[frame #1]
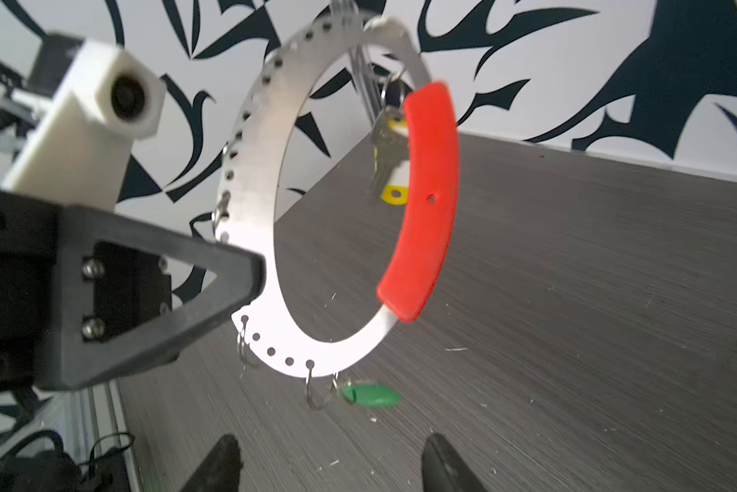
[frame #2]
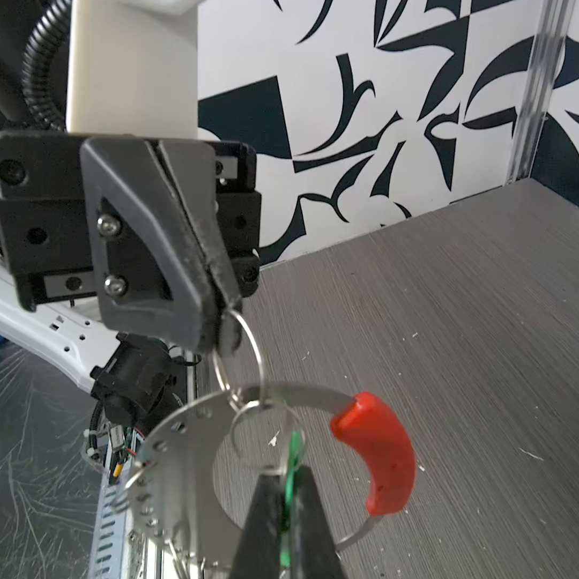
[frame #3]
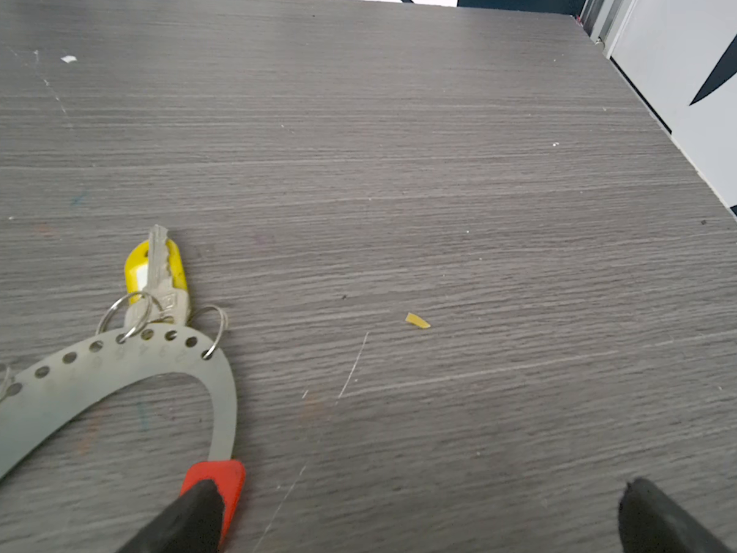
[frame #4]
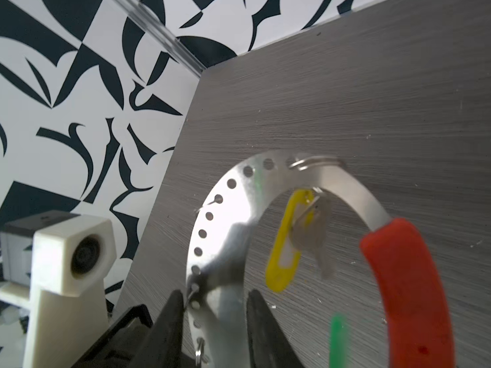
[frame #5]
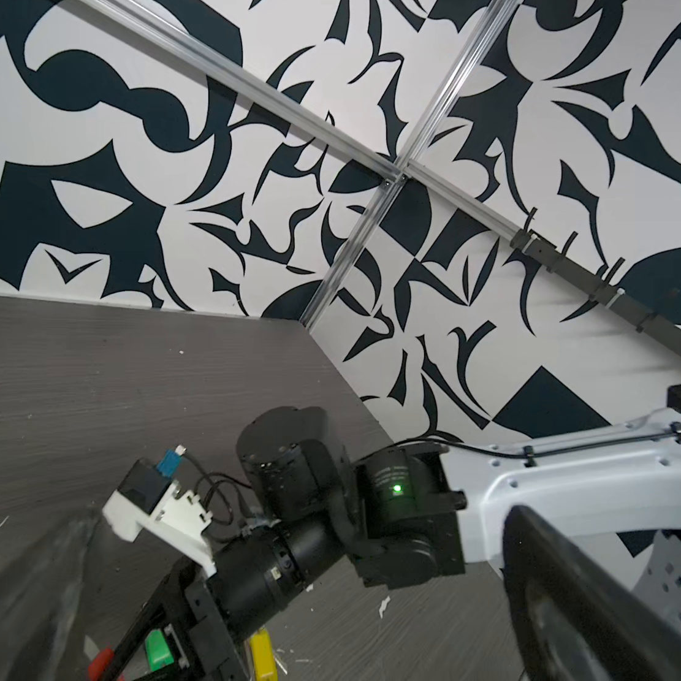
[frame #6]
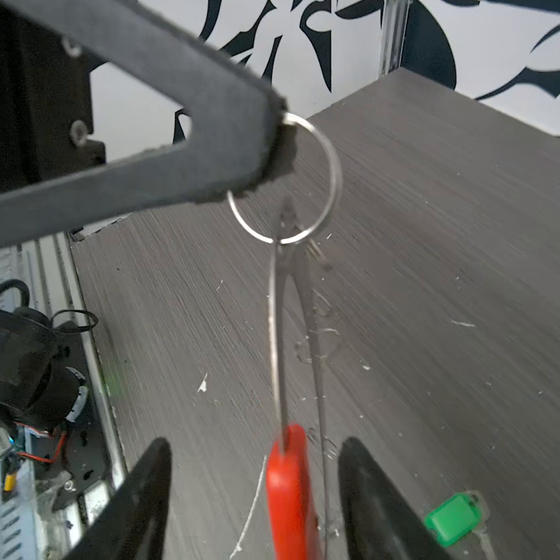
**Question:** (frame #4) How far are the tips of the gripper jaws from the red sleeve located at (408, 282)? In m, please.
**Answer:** 0.069

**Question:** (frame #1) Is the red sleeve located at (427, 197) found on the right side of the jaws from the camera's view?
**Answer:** yes

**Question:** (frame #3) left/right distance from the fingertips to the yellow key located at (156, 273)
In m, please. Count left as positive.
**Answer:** 0.108

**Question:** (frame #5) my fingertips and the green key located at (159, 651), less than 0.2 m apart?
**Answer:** no

